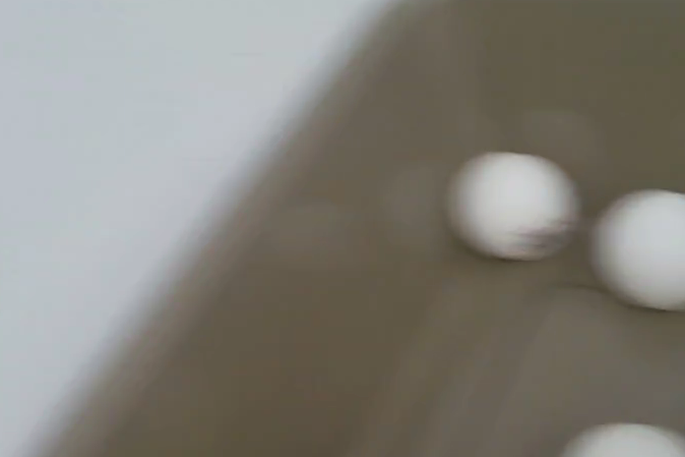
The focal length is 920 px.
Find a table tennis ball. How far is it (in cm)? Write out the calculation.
Pixel: (664, 235)
Endpoints: (656, 307), (675, 193)
Span in pixels = √((675 − 656)² + (307 − 193)²) = 116 px
True span ≈ 3.9 cm
Distance = focal length × true span ÷ span in pixels = 920 × 3.9 ÷ 116 = 30.9 cm
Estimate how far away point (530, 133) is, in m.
0.34
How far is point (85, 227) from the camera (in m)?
0.26
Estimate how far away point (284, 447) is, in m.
0.28
